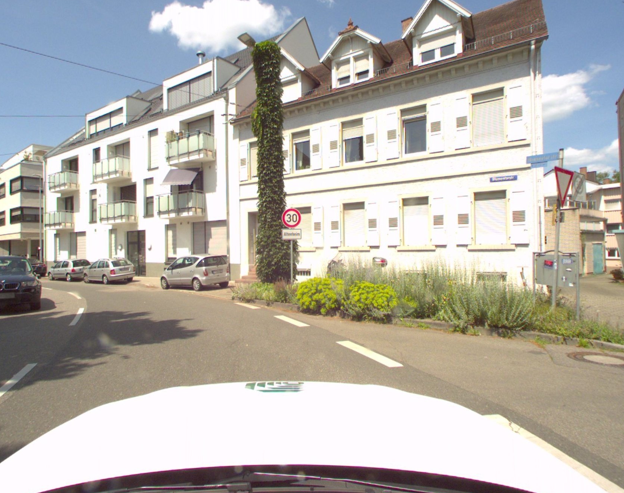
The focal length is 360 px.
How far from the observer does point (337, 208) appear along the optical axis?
53.9ft

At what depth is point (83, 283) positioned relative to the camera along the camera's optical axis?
21.4 m

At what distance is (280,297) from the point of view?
1049 cm

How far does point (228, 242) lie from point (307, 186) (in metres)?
5.36

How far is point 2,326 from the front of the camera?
7.45 metres

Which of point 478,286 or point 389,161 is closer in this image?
point 478,286

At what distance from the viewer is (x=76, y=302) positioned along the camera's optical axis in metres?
11.5

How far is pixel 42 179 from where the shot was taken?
97.3 ft

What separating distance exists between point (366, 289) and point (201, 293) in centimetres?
830

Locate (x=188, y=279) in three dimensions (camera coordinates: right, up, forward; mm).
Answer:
(-5535, -1448, 15625)

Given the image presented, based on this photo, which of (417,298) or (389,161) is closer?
(417,298)

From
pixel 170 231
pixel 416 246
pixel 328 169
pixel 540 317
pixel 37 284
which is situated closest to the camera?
pixel 540 317

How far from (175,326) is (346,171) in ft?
36.1

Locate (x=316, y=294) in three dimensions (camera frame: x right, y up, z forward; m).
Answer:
(0.07, -1.17, 9.11)

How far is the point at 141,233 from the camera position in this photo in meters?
25.3

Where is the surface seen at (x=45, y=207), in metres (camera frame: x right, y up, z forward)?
(-23.52, 3.39, 29.46)

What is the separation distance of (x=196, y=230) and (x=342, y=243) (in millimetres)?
9292

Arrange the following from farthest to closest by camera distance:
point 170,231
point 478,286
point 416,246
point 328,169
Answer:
point 170,231 → point 328,169 → point 416,246 → point 478,286

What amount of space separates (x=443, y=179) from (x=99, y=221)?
77.0 feet

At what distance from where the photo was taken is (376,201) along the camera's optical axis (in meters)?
15.6

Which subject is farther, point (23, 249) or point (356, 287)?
point (23, 249)

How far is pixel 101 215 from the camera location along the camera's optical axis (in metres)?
23.6

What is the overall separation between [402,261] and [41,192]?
120 feet
